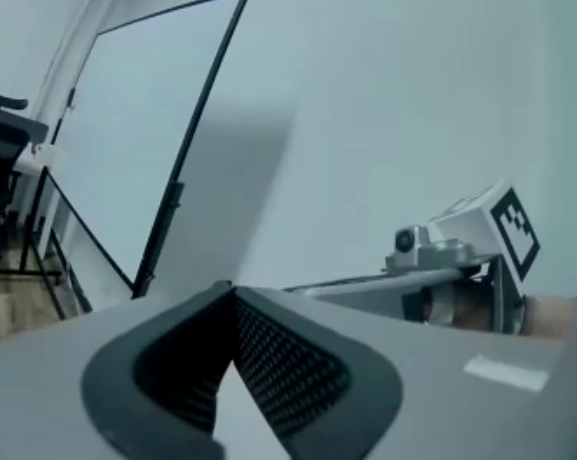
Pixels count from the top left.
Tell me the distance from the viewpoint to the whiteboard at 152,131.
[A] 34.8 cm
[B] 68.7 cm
[B]
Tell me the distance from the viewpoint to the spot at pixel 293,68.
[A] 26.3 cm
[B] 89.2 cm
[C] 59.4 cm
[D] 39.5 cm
[B]
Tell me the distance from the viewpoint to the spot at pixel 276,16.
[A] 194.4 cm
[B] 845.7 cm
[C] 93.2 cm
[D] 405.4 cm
[C]
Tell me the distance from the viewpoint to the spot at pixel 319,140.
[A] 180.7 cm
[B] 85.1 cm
[B]
